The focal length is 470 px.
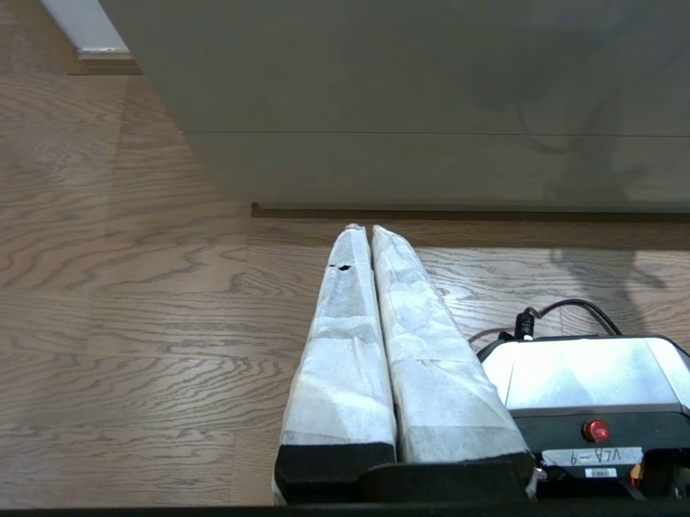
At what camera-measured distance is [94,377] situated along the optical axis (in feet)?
2.920

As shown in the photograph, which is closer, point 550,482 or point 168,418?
point 550,482

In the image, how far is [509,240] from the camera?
0.974 m

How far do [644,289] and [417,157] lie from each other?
0.581 meters

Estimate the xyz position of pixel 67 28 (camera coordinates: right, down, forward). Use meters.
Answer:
(-0.602, -0.500, 0.998)

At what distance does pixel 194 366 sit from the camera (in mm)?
898

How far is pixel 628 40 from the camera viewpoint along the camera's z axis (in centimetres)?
47.1

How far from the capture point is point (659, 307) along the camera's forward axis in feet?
3.078

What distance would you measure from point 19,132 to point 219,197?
1.637 feet

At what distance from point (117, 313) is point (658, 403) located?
36.58 inches

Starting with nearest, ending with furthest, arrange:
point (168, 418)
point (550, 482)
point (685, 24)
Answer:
1. point (685, 24)
2. point (550, 482)
3. point (168, 418)

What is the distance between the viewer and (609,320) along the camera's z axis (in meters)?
0.930

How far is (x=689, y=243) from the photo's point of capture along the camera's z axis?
0.975 meters

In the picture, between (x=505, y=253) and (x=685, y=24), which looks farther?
(x=505, y=253)

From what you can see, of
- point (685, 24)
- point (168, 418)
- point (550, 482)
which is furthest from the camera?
point (168, 418)

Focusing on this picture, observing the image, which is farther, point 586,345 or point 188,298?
point 188,298

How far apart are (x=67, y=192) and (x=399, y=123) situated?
0.772m

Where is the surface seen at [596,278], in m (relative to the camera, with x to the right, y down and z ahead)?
(0.505, 0.041, 0.954)

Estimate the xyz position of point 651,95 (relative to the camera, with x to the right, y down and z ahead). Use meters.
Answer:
(0.358, -0.191, 0.559)

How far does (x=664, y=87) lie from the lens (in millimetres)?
545

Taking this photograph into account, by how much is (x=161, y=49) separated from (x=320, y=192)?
39.4 centimetres

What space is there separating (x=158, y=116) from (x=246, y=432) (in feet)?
2.329

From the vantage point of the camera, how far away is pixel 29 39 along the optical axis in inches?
43.75
